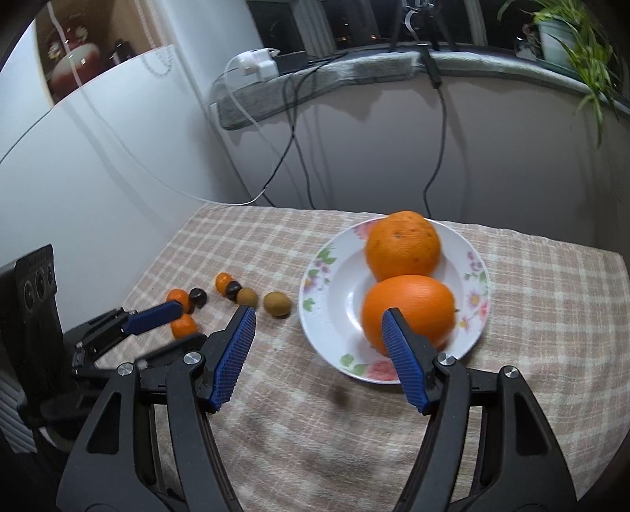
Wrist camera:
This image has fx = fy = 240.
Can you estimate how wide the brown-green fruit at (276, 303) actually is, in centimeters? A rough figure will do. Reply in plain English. For the brown-green fruit at (276, 303), the width is 3cm.
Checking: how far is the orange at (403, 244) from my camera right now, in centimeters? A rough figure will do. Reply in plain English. Measured from the camera, the orange at (403, 244) is 20cm away.
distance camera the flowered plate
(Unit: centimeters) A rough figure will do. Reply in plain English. In camera coordinates, the flowered plate has a depth of 25cm.
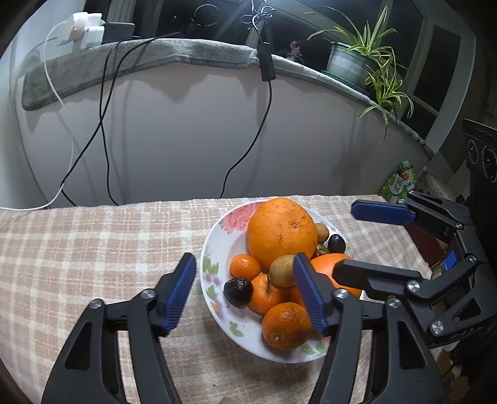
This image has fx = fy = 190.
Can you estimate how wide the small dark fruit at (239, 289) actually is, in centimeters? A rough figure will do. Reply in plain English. For the small dark fruit at (239, 289), the width is 2cm.
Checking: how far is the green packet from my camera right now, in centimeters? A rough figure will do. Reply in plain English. Measured from the camera, the green packet is 59cm away.
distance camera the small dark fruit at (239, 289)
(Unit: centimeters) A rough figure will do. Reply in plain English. In camera coordinates, the small dark fruit at (239, 289) has a depth of 14cm.
